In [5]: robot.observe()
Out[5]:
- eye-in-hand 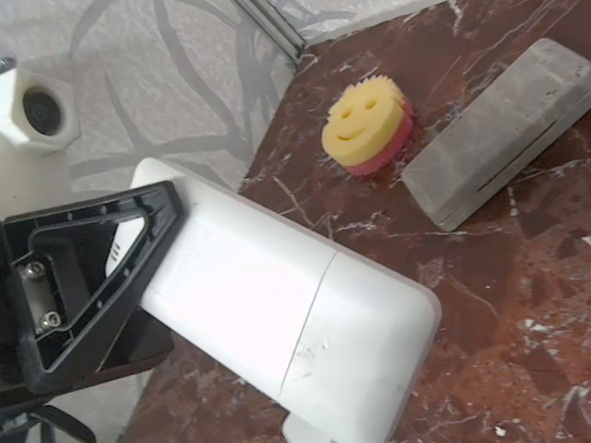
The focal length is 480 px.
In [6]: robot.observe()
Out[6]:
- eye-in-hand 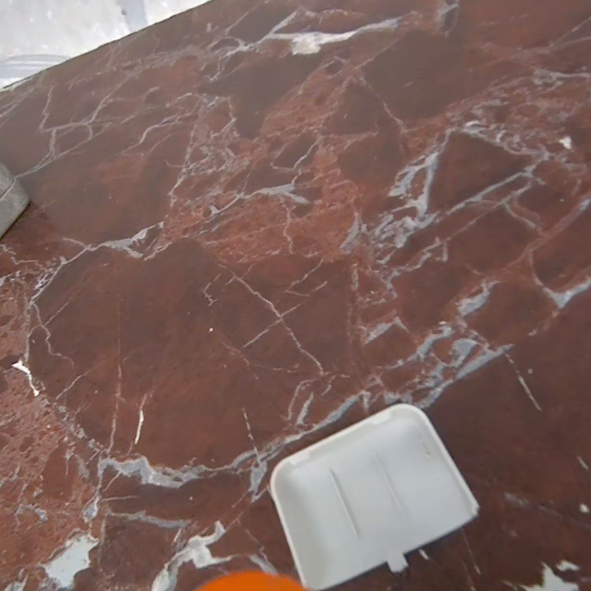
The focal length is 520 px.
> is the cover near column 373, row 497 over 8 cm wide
nope
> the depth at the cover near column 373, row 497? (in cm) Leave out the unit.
16
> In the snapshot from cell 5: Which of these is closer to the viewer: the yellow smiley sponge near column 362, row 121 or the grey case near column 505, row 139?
grey case
